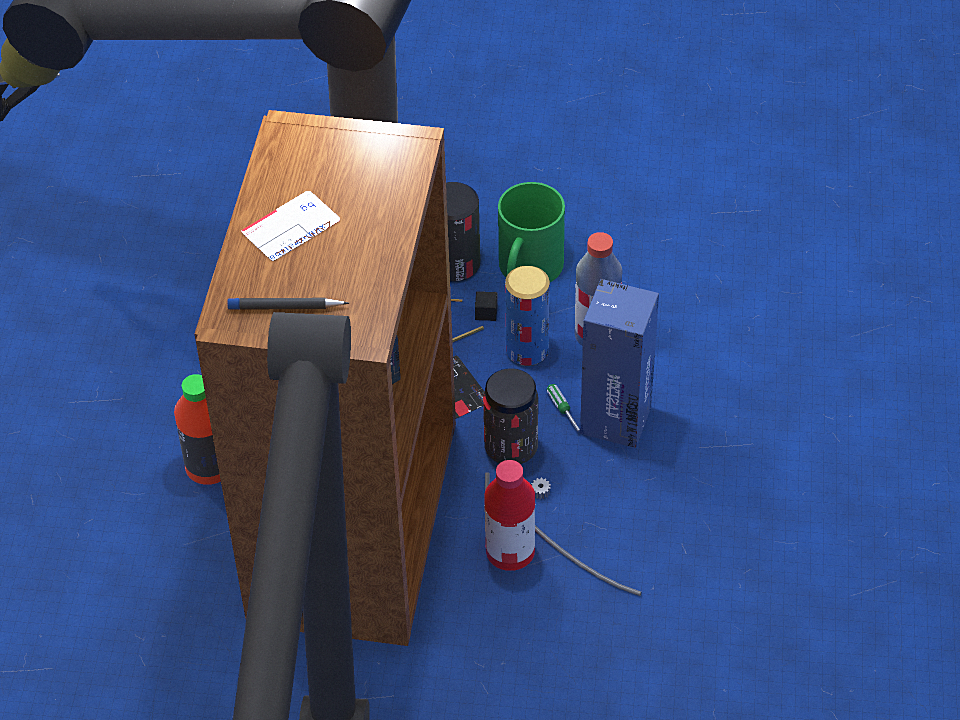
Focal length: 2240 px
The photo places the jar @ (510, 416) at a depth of 2.6 m.
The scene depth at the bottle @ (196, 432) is 2.6 m.
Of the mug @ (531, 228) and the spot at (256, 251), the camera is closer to the spot at (256, 251).
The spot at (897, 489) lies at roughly 2.6 m from the camera.
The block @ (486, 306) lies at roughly 2.8 m from the camera.
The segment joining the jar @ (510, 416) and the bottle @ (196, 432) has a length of 0.4 m.
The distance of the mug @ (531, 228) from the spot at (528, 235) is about 0.1 m.
